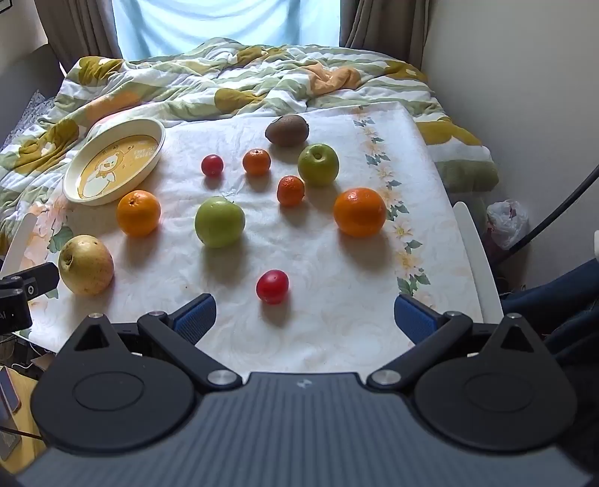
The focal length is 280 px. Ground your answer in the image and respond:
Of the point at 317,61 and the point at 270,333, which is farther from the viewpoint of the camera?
the point at 317,61

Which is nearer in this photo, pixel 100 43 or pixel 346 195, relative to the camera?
pixel 346 195

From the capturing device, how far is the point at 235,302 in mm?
263

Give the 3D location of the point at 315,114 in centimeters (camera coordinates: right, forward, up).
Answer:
(2.2, 47.1, 20.6)

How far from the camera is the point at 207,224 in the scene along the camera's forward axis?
27.1cm

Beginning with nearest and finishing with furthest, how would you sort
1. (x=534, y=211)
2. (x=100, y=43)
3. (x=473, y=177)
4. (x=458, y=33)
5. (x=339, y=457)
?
(x=339, y=457), (x=473, y=177), (x=534, y=211), (x=458, y=33), (x=100, y=43)

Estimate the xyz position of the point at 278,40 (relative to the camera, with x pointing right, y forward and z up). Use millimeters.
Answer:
(-137, 1316, 1073)

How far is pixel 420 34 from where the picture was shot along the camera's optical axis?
3.459 feet

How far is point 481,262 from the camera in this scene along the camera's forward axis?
255 mm

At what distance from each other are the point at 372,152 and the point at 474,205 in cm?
39.0

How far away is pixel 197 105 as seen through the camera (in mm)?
760

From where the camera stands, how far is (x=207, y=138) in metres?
0.413

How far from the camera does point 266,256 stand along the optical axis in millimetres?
294

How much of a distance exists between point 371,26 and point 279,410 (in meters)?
1.557

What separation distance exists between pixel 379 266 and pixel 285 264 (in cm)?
9.9

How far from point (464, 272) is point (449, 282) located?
2.4 centimetres

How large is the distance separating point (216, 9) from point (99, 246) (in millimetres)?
1519

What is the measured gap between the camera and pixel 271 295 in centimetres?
25.0

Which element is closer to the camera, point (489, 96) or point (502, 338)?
point (502, 338)

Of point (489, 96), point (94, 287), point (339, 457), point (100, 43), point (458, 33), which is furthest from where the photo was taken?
point (100, 43)

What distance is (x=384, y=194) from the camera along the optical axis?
13.68 inches

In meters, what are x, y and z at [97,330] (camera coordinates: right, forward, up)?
(-0.068, 0.070, -0.033)

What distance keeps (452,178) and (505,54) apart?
1.785 feet
